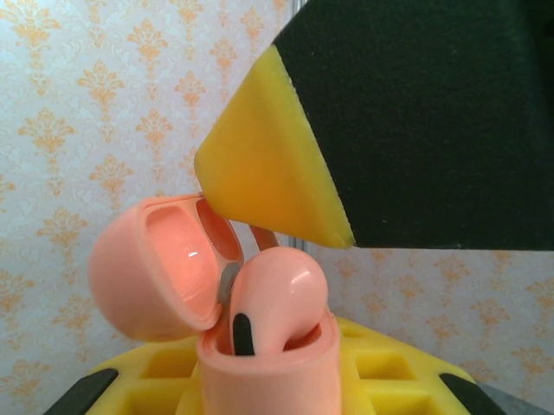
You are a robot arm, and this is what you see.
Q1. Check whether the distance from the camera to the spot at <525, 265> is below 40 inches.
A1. yep

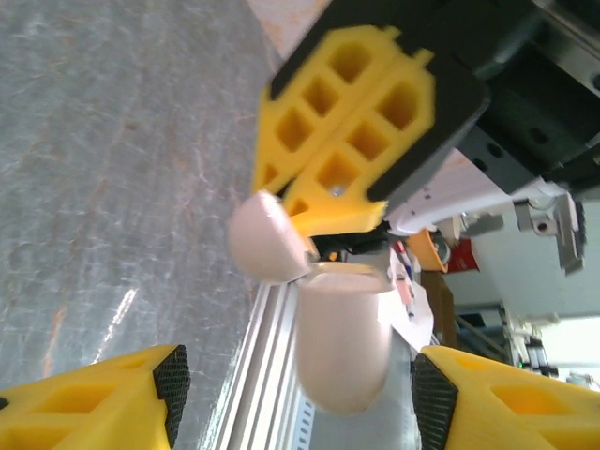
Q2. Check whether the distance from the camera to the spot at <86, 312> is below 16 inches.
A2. yep

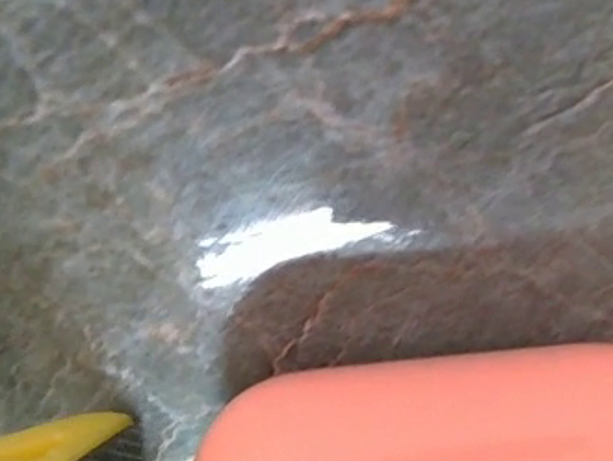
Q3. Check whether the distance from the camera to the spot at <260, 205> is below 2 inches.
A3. nope

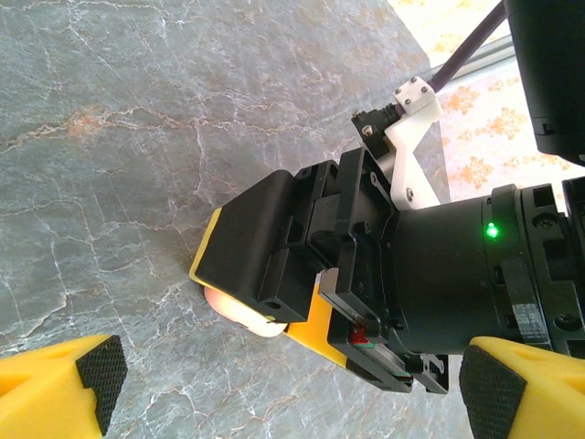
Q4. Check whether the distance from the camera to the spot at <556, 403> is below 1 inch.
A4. nope

